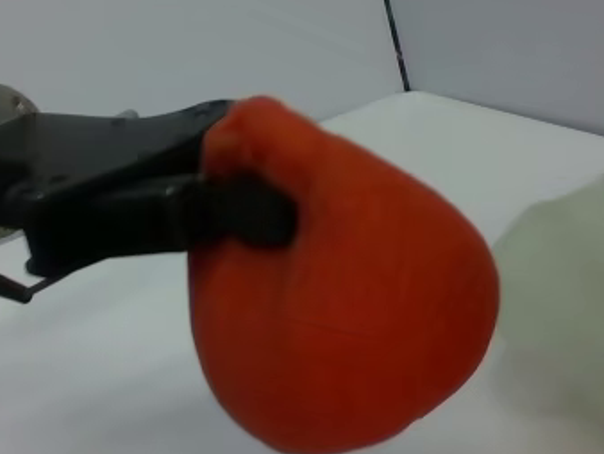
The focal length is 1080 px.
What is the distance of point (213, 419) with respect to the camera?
51.8 centimetres

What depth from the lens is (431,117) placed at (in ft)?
2.830

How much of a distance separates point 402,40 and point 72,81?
286 millimetres

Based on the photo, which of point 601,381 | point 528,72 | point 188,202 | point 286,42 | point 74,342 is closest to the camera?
point 188,202

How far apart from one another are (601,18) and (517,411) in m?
0.323

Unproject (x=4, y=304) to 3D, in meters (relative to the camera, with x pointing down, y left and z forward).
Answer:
(0.052, 0.198, 0.720)

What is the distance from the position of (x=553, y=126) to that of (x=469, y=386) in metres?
0.334

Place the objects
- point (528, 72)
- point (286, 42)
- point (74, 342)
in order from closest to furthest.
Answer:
point (74, 342) → point (528, 72) → point (286, 42)

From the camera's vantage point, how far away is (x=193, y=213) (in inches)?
11.24

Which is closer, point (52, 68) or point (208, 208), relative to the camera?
point (208, 208)

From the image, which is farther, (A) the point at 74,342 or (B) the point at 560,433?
(A) the point at 74,342

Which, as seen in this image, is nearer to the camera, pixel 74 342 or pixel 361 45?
pixel 74 342

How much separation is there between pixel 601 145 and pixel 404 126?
0.187 metres

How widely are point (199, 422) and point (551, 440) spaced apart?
167 mm

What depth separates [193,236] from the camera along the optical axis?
0.287m

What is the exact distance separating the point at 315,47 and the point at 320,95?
4.2 centimetres

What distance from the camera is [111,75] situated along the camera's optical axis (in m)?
0.861

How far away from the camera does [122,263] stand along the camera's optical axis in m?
0.737

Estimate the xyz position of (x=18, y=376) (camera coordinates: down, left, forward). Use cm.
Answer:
(8.5, 16.1, 61.5)

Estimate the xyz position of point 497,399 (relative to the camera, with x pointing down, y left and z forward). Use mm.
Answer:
(74, -84, 474)

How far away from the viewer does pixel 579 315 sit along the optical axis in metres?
0.476

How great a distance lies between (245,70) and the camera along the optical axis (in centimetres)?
90.1

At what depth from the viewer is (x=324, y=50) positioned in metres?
0.923
